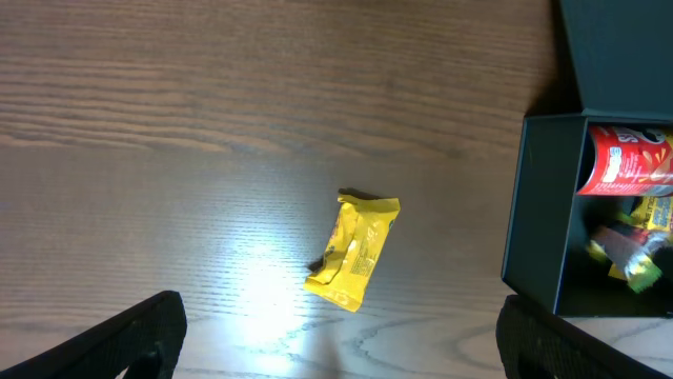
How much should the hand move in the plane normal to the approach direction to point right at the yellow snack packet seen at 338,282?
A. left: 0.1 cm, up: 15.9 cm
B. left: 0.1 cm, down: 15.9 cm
B. left: 0.1 cm, down: 15.9 cm
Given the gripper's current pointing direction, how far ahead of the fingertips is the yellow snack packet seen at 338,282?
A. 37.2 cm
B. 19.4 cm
B. 19.4 cm
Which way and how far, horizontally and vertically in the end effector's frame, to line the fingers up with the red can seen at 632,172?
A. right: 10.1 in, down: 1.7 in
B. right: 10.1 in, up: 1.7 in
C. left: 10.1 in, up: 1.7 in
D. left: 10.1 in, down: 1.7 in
A. right: 10.1 in, down: 1.7 in
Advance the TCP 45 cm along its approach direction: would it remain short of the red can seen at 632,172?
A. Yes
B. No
B. No
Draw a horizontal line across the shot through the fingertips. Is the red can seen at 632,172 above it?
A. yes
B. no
A. yes
